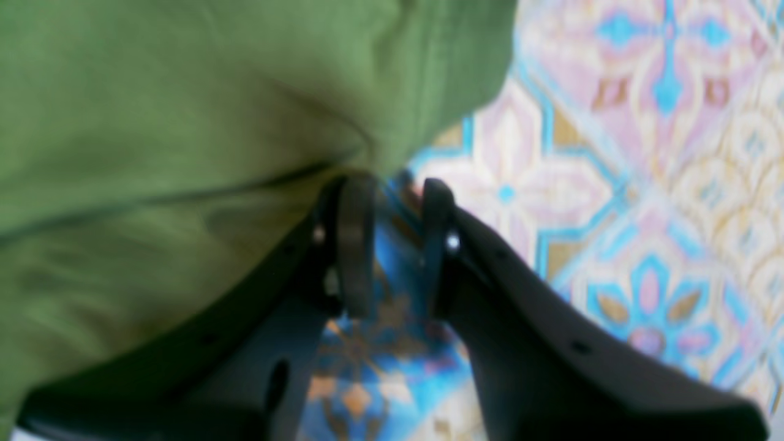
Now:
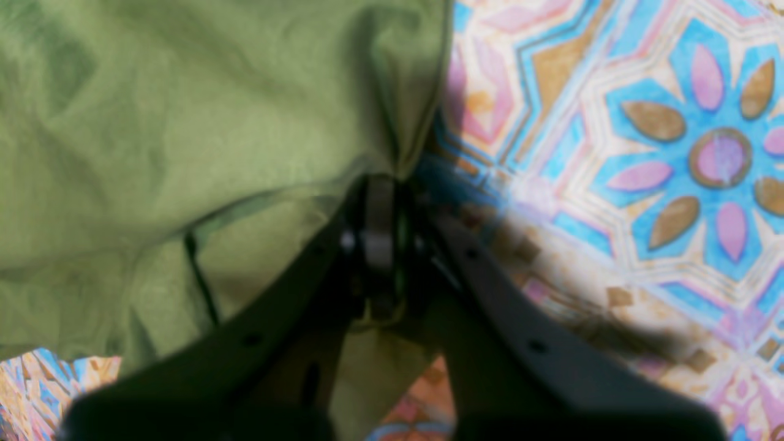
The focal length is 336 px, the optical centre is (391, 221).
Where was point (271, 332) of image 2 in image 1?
on the gripper
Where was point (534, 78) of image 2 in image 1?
[546, 255]
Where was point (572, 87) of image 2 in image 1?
[570, 271]
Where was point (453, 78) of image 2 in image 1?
hidden
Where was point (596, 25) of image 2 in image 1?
[594, 234]
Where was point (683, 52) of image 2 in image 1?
[639, 269]
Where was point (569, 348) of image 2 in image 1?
on the gripper
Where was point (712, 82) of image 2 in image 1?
[651, 294]
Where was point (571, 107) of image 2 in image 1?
[565, 284]
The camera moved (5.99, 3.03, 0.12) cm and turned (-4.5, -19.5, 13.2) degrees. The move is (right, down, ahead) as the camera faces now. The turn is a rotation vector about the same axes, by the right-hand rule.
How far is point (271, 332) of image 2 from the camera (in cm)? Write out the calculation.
In image 1: it moves with the camera, so can't triangulate
Depth by eye ~ 6.0 cm
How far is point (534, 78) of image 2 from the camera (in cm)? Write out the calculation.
In image 1: (546, 255)
Lens distortion: small
With the camera's turn undone = (546, 255) rotated by (4.5, 19.5, -13.2) degrees = (719, 172)
Parallax in x = 719 - 534 = 185 px
Pixels from centre = 719 - 391 = 328 px
Depth = (focal length * move right - pixels from centre * move ahead) / parallax = (336 * 5.99 - 328 * 0.12) / 185 = (2012.64 - 39.36) / 185 = 1973.28 / 185 = 10.7 cm
